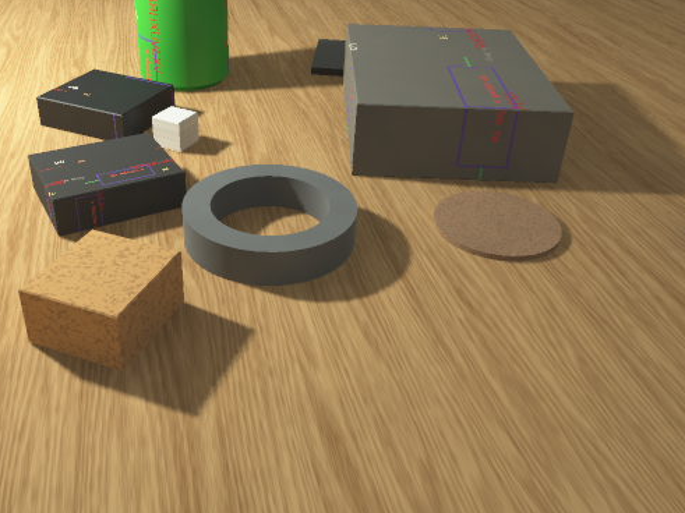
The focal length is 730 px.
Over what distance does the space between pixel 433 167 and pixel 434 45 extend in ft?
0.497

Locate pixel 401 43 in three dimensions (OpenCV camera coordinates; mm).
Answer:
(52, -188, 642)

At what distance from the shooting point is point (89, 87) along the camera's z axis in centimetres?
60.5

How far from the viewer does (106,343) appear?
1.169 ft

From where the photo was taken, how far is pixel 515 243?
1.576 ft

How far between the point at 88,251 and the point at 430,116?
0.263 meters

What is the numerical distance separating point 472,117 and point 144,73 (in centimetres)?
32.5

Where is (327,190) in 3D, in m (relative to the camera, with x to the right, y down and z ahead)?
(-0.010, -0.044, 0.483)

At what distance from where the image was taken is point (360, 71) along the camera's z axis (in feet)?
1.892

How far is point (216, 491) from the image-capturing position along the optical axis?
310 mm

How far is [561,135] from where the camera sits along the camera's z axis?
1.774 feet

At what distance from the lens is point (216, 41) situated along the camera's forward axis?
2.176 ft

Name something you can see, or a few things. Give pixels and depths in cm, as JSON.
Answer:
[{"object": "box", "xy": [106, 183], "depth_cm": 46.7}, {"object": "jar", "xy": [182, 11], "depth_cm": 63.0}, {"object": "cube", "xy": [176, 128], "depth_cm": 55.8}]

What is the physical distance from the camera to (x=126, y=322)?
354 millimetres
